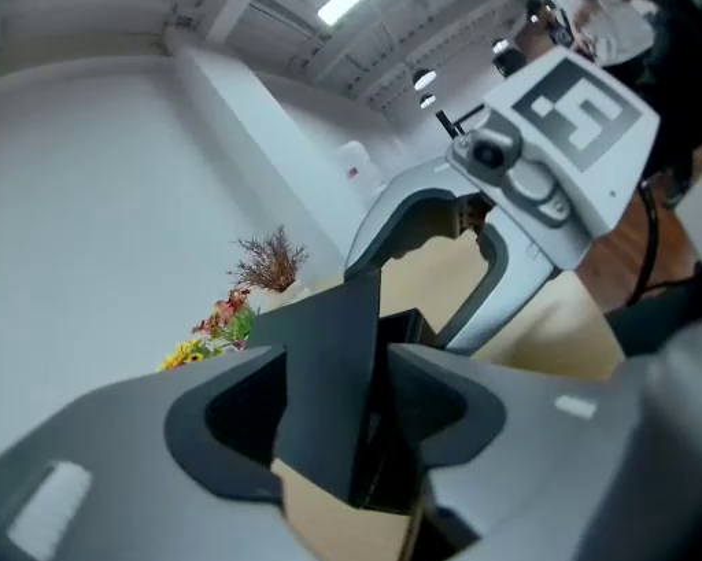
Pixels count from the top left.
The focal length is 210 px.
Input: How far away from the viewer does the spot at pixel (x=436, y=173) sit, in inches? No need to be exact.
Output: The depth is 5 inches.
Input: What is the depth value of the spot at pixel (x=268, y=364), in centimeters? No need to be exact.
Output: Roughly 8 centimeters.
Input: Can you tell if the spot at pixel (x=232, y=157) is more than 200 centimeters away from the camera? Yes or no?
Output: no
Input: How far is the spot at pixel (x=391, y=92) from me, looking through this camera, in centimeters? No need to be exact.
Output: The depth is 354 centimeters.
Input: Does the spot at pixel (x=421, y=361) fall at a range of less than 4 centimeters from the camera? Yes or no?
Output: no
